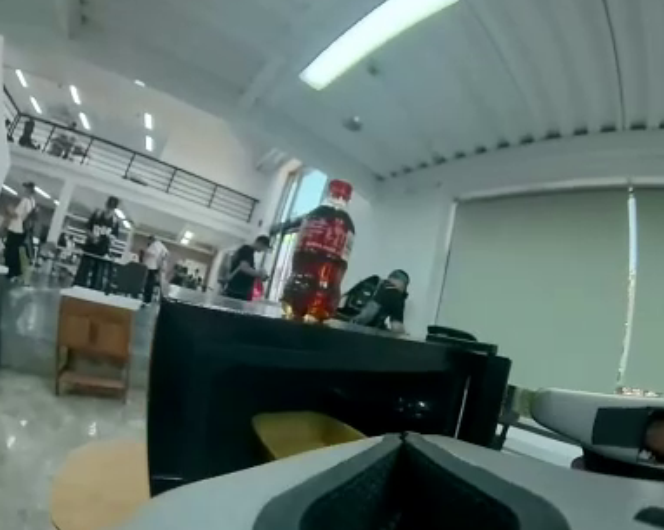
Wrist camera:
Calculate the distance from the red bottle @ (320, 251) to the point at (296, 73). I need it in centimetres. Roughly is fine. Format: JSON

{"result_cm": 245}

Which has the lower depth value, the red bottle @ (320, 251) or the fridge @ (205, 381)? Format: JSON

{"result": "fridge"}

At what distance from the camera does the container @ (305, 433) appear? I need it in centimetres. Roughly is fine. Format: JSON

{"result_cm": 31}

Estimate, in the real 3D scene, the distance from the fridge @ (205, 381) to the container @ (305, 433). I need it in centimetres. Roughly is fine. Format: JSON

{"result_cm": 22}

depth of the point at (571, 112)
I need it in centimetres. Roughly is fine. Format: JSON

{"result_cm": 138}

How far is the point at (473, 164) from where the picture was taken? I need it in centimetres. Roughly is fine. Format: JSON

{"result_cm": 233}

Give me the range from the camera to the point at (218, 82). I need it in centimetres. Roughly is fine. Format: JSON

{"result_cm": 233}

